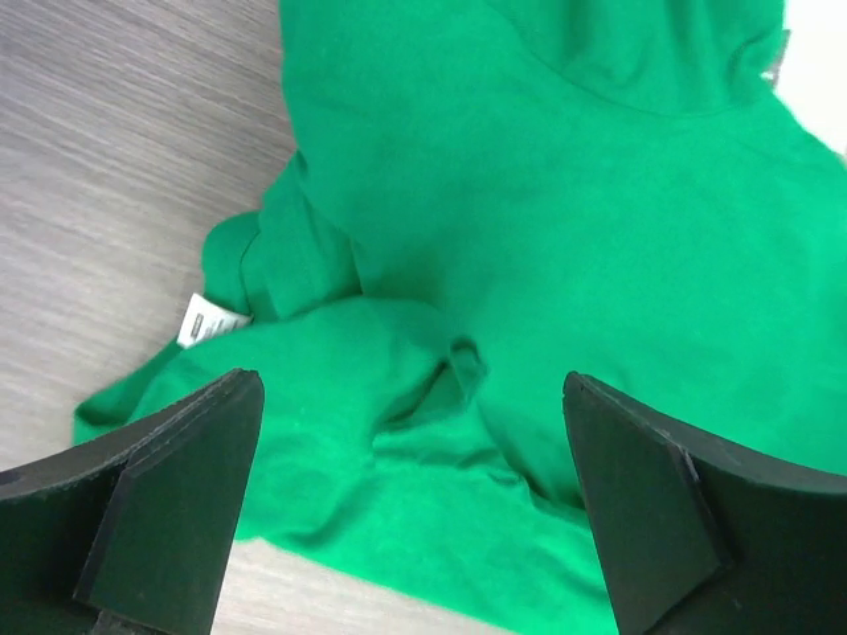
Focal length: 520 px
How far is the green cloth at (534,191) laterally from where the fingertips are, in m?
0.048 metres right
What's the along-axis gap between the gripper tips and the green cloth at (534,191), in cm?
around 9.2 centimetres
